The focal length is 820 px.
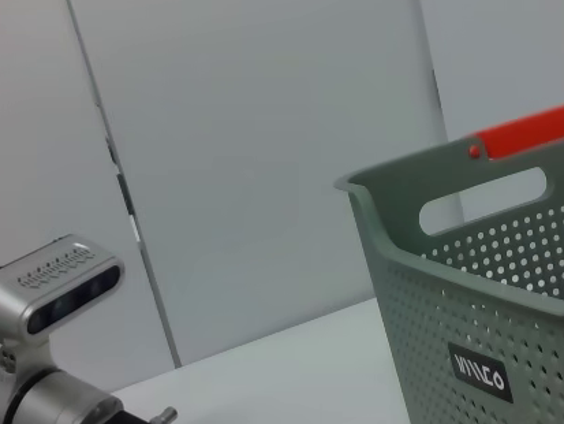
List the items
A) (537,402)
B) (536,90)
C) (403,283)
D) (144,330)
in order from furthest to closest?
(144,330) > (536,90) > (403,283) > (537,402)

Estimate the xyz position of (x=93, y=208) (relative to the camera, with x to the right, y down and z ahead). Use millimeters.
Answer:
(-194, -4, 859)

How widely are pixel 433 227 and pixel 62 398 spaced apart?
21.93 inches

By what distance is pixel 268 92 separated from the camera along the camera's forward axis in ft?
2.93

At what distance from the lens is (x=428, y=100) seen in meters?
0.95

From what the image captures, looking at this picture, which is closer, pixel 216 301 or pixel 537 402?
pixel 537 402

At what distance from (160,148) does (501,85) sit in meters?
0.36

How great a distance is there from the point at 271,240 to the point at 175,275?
4.38 inches

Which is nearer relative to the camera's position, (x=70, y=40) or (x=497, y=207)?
(x=70, y=40)

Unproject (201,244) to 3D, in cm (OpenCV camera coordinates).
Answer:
(-8.7, 3.5, 89.4)

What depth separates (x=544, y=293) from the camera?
0.65 metres

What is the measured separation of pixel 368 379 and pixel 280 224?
0.24m

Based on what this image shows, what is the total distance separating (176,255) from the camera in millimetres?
888

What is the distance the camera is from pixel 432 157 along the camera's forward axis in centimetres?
61.6

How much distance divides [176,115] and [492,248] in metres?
0.38

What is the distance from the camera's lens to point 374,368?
29.84 inches

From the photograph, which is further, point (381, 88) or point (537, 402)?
point (381, 88)

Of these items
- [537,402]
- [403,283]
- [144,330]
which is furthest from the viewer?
[144,330]

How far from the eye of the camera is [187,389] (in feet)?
2.73

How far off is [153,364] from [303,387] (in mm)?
208

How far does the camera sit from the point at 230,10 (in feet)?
2.85

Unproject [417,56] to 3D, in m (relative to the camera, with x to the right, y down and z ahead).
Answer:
(0.154, -0.176, 0.936)

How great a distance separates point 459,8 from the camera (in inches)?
33.90
